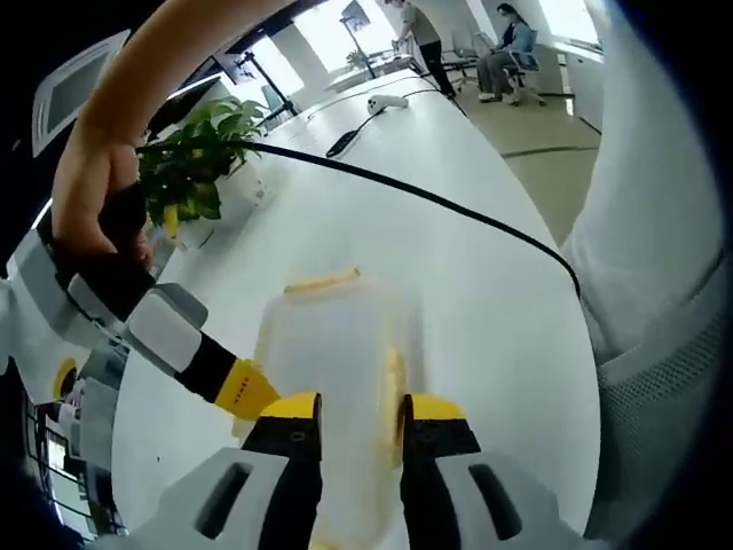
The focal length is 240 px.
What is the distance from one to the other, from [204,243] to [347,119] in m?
0.62

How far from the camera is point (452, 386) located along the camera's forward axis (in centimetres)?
16.1

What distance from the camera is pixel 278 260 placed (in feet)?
1.17

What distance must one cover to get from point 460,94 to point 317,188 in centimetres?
340.4

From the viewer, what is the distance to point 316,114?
1.05 meters

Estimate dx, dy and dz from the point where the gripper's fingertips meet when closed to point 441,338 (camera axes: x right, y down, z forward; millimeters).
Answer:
(66, -6, 62)

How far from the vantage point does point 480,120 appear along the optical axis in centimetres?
179.4

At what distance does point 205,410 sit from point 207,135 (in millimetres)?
493

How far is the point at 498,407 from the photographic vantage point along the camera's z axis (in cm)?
13.6

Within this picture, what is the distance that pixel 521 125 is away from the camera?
4.972ft

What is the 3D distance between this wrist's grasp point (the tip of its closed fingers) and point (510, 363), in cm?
11.5

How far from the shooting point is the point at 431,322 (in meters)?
0.20

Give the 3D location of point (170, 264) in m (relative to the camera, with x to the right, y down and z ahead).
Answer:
(-0.865, -0.088, 0.830)

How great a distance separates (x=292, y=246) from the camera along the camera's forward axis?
1.178ft

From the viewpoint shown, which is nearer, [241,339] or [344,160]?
[241,339]

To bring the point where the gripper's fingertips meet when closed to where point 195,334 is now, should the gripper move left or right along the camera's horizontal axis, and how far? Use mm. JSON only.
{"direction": "left", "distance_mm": 63}

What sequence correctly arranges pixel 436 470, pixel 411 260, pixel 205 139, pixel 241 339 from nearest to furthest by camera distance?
1. pixel 436 470
2. pixel 411 260
3. pixel 241 339
4. pixel 205 139

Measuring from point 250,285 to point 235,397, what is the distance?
30.7 centimetres

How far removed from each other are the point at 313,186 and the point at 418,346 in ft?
1.29

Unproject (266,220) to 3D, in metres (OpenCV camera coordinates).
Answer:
(-0.205, -0.133, 0.472)

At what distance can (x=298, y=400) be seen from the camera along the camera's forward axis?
0.10 meters

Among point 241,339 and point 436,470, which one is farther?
point 241,339

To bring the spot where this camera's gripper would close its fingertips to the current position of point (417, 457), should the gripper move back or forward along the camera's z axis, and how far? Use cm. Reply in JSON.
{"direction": "back", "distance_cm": 6.1}

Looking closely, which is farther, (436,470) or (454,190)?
(454,190)

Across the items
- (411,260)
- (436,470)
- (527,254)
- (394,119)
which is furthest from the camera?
(394,119)

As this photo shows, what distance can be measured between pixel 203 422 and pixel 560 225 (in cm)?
156.6

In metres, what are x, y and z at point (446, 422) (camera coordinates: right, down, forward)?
(0.033, 0.055, 0.081)
